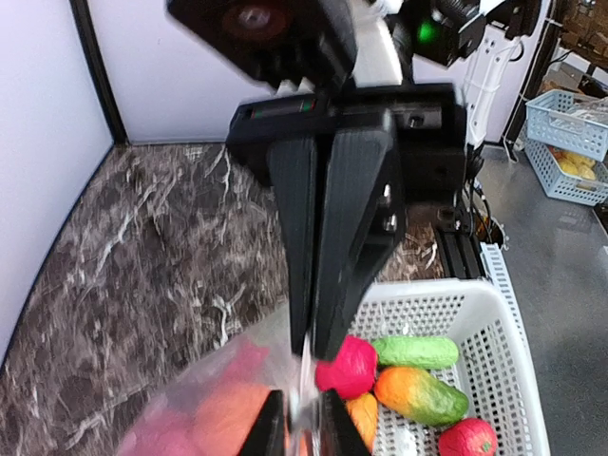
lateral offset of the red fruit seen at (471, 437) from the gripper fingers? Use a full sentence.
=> In the left-right direction, the red fruit seen at (471, 437) is displaced from the claw by 18.6 cm to the right.
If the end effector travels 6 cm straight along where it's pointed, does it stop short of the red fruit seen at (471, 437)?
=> yep
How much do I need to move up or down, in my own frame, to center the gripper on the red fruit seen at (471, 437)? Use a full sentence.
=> Relative to where the jaws point in the wrist view, the red fruit seen at (471, 437) is 22.5 cm down.
